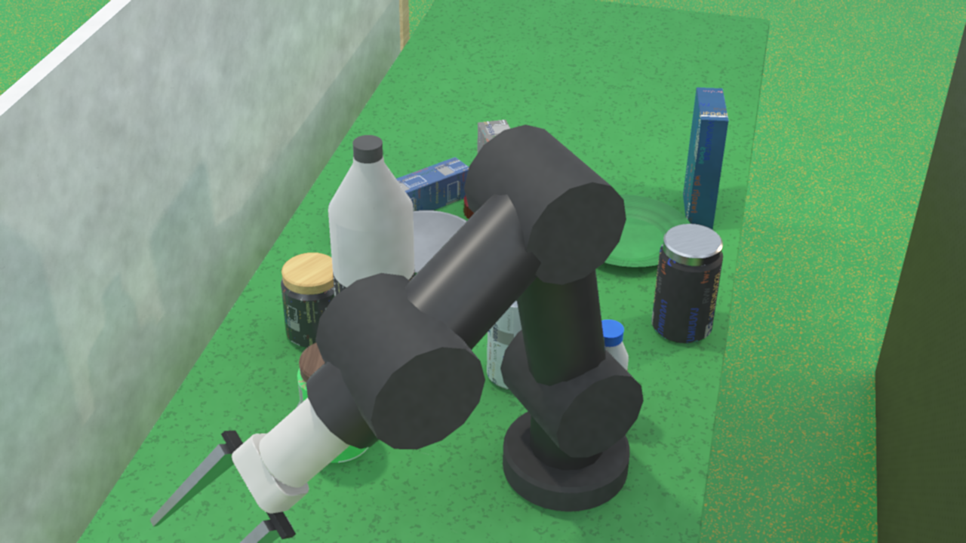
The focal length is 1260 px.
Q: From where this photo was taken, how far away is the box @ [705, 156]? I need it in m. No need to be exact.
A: Roughly 1.6 m.
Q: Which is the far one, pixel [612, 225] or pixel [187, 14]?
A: Pixel [187, 14].
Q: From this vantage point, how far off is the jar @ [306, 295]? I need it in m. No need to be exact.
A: Roughly 1.4 m.
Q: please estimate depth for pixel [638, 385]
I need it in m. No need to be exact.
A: Roughly 1.2 m.
